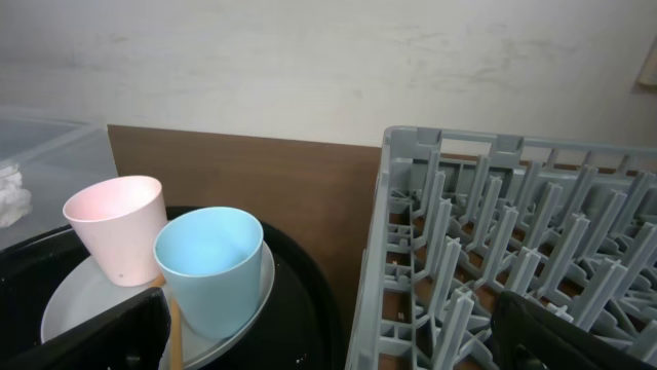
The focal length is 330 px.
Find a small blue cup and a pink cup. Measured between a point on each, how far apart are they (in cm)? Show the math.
Small blue cup: at (208, 243), depth ≈ 27.8 cm
Pink cup: at (117, 242), depth ≈ 27.2 cm
Difference across the image ≈ 7.4 cm
Depth difference = 27.8 − 27.2 = 0.6 cm
Distance = √(difference across the image² + depth difference²) = √(7.4² + 0.6²) = 7.4 cm
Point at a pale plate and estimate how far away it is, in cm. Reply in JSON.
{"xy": [85, 296], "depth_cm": 29.5}
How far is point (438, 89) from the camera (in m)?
0.558
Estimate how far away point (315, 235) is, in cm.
39.5
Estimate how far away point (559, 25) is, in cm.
48.5
